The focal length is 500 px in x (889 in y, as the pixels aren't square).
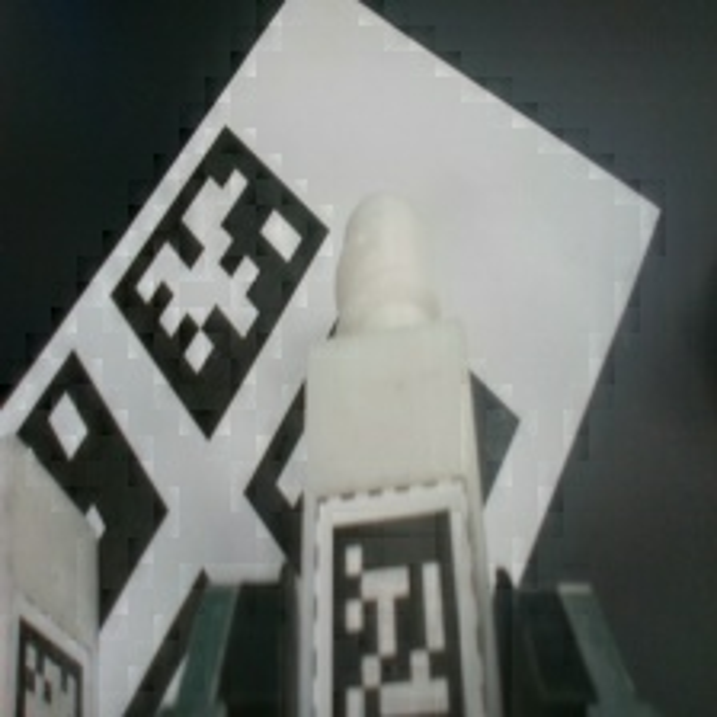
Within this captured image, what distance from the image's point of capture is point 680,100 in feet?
0.461

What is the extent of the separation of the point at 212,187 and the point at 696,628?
0.143m

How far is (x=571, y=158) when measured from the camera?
5.51 inches

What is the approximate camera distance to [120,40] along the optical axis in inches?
7.78

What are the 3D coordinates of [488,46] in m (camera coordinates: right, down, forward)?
(0.039, -0.055, 0.161)

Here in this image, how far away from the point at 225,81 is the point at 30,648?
0.390ft

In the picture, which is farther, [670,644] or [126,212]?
[126,212]

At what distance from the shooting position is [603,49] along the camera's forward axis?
152mm

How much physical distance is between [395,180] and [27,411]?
112 mm

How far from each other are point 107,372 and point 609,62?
0.506ft

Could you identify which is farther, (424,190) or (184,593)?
(424,190)

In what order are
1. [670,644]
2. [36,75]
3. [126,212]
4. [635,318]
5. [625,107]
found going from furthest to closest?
[36,75], [126,212], [625,107], [635,318], [670,644]

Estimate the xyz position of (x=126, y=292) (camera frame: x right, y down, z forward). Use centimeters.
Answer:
(-7.2, -1.0, 15.3)

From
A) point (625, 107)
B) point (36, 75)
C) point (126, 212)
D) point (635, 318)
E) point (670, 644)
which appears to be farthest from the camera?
point (36, 75)

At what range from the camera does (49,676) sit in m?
0.100

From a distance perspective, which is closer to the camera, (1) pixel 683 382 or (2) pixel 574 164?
(1) pixel 683 382

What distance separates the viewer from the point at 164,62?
0.188 meters

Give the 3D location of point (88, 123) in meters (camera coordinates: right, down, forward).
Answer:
(-0.100, -0.047, 0.184)

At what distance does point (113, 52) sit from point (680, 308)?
19.7 centimetres

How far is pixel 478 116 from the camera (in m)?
0.151

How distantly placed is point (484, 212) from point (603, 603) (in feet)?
0.209

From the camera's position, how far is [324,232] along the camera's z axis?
0.483 ft

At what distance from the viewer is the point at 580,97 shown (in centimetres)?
14.7
